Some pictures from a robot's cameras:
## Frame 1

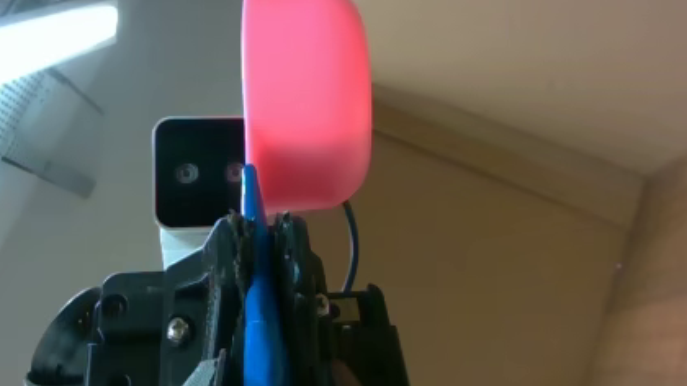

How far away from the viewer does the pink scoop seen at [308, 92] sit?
144 millimetres.
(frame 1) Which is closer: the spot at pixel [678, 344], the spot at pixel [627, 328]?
The spot at pixel [678, 344].
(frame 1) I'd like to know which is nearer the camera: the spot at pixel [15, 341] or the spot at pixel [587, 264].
The spot at pixel [587, 264].
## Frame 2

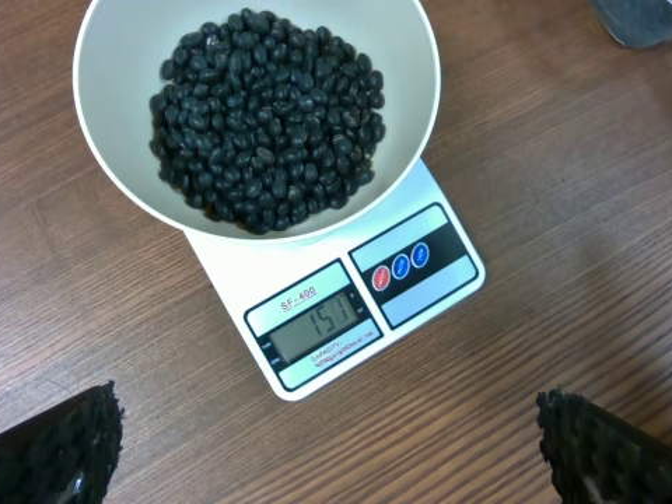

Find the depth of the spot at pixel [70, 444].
79 millimetres.
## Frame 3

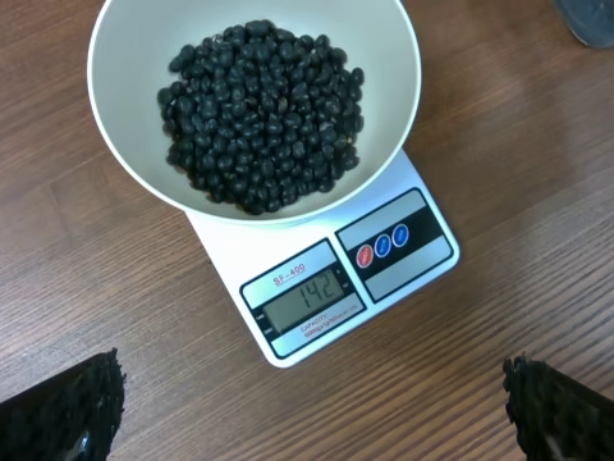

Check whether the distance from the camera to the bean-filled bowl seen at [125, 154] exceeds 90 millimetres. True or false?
True.
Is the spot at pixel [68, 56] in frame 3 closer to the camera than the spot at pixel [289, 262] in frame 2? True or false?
False.
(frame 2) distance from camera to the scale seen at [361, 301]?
278 millimetres.
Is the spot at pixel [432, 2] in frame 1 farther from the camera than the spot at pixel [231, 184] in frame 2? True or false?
True.
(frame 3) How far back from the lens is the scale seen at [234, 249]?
275 millimetres.
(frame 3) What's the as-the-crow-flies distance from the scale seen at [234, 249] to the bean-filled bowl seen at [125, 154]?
93 millimetres.
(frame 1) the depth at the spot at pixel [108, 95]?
2322 millimetres.
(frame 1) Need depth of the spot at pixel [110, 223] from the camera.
2182 millimetres.
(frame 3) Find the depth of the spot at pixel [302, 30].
280 millimetres.
